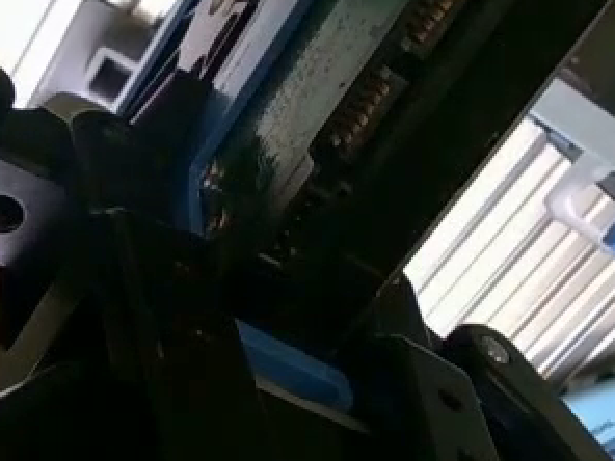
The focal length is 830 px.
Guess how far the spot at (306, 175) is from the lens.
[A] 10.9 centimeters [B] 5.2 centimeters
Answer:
A
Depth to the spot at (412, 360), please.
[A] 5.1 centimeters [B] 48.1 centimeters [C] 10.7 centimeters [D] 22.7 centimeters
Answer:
C
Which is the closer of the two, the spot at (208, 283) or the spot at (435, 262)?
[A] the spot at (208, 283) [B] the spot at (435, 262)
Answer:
A
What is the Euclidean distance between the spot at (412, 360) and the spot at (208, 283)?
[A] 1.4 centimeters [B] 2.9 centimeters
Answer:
B
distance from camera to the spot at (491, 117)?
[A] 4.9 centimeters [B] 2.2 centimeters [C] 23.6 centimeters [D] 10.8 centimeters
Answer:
D
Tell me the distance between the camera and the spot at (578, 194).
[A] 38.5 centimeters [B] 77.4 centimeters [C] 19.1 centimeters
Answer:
A
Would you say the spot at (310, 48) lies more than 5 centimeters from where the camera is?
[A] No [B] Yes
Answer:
B
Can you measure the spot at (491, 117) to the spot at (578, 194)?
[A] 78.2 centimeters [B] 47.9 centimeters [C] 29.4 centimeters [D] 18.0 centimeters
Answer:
C
